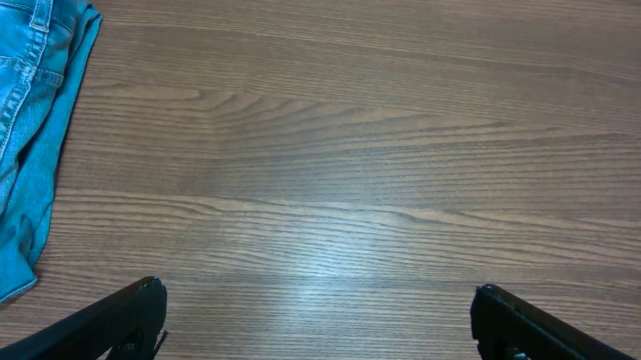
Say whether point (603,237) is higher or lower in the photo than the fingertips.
higher
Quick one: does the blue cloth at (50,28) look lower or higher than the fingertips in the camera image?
higher
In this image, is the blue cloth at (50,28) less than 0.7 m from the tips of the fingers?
yes
